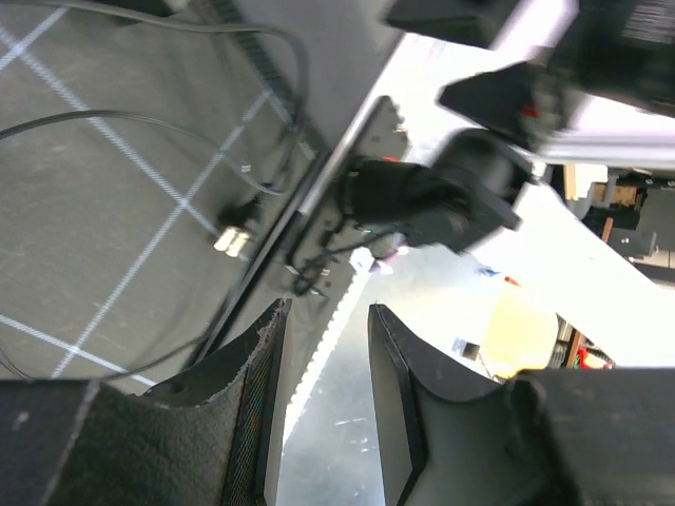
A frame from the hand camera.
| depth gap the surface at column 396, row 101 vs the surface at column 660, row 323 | 13.0cm |
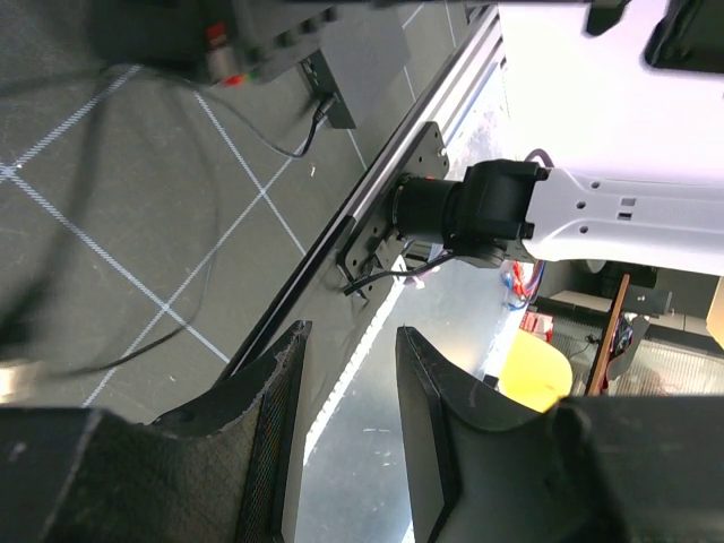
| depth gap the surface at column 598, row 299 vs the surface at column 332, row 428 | 313.5cm |
